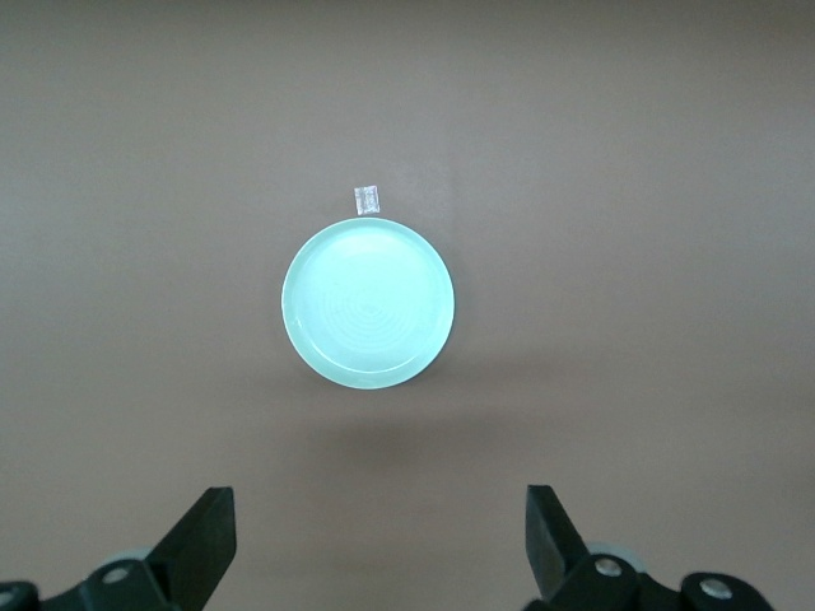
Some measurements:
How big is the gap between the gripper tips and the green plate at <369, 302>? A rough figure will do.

39 centimetres.

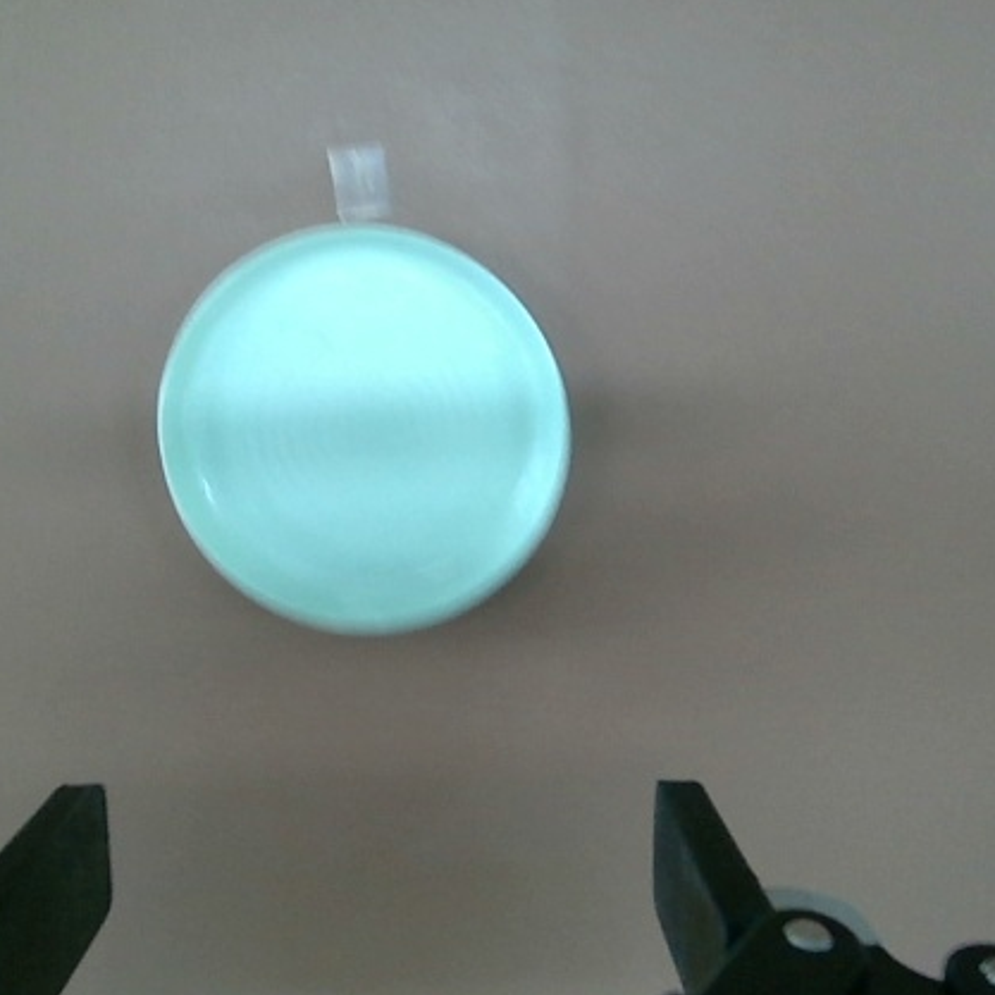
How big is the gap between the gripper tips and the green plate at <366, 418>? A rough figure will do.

28 centimetres.

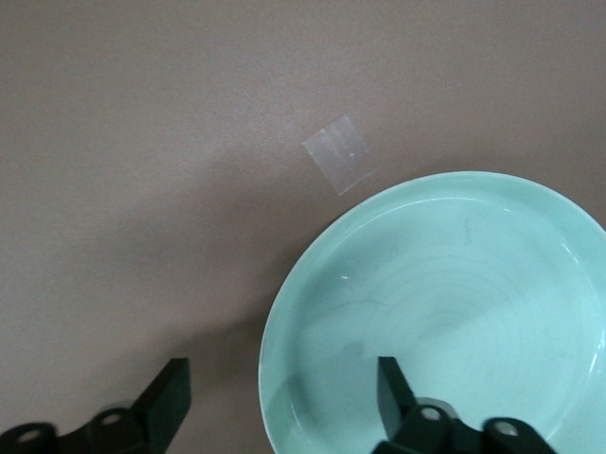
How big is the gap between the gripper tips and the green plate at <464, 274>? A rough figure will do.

10 centimetres.

